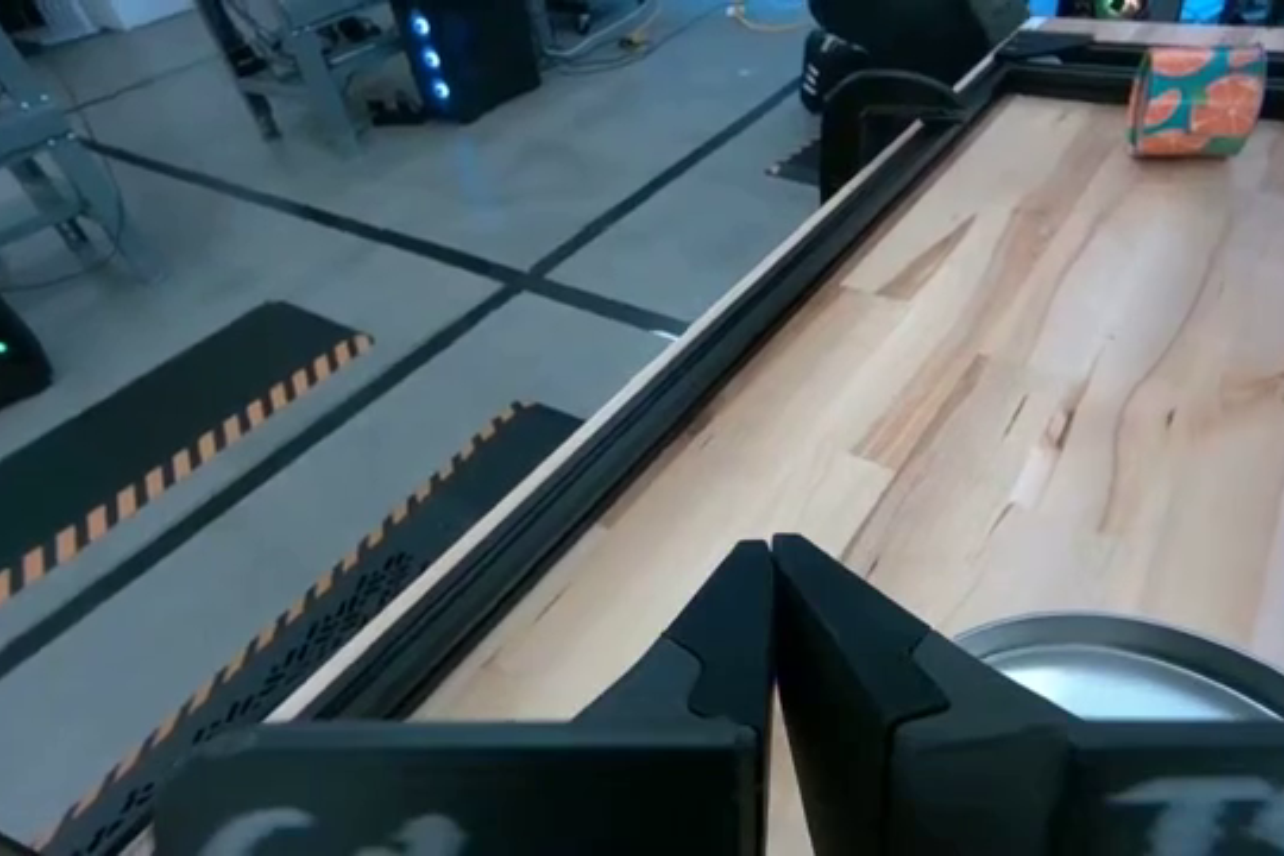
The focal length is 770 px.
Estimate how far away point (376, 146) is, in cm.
314.2
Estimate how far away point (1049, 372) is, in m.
0.357
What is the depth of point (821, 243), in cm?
44.1
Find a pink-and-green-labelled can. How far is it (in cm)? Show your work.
Pixel: (1197, 91)
Endpoints: (1197, 48), (1197, 155)
Size in pixels = 155 - 48 = 107 px
Physical size ~ 6.2 cm
Distance from the camera = focal length * physical size / size in pixels = 770 * 6.2 / 107 = 44.6 cm
